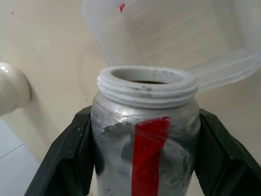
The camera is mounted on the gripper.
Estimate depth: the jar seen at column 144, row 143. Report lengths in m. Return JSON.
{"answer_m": 0.059}
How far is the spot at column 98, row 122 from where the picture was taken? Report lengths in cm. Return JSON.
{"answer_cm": 6.5}
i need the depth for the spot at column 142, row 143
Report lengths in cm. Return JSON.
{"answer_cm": 5.9}
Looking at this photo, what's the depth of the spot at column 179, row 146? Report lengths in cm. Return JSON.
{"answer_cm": 6.2}
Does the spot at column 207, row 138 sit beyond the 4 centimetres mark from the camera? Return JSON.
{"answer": true}
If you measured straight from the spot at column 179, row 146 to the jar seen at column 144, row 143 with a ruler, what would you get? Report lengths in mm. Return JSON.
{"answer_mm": 14}
